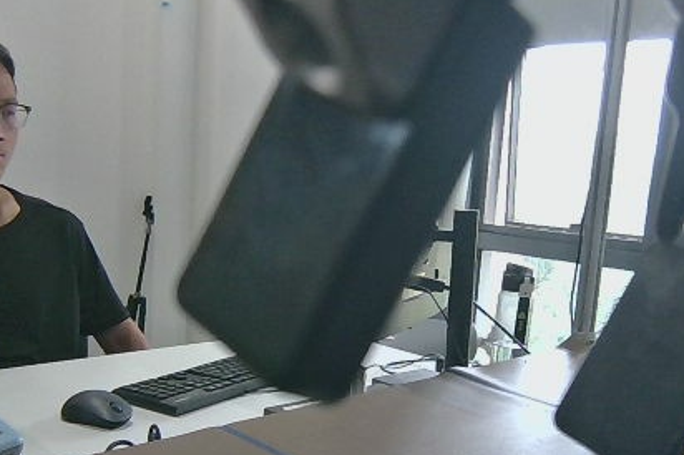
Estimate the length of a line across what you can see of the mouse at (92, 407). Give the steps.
Physical span ≈ 9.5 cm
Opposite edges: (65, 402), (132, 414)
Apparent span = √((132 − 65)² + (414 − 402)²) = 68 px
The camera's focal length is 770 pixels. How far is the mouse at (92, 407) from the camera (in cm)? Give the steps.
Depth = focal length × physical span ÷ apparent span = 770 × 9.5 ÷ 68 = 107.6 cm
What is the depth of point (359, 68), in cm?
9.7
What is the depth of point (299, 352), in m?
0.116
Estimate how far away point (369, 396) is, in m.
0.993
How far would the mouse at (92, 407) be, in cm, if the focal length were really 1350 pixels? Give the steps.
Depth = focal length × physical span ÷ apparent span = 1350 × 9.5 ÷ 68 = 188.6 cm
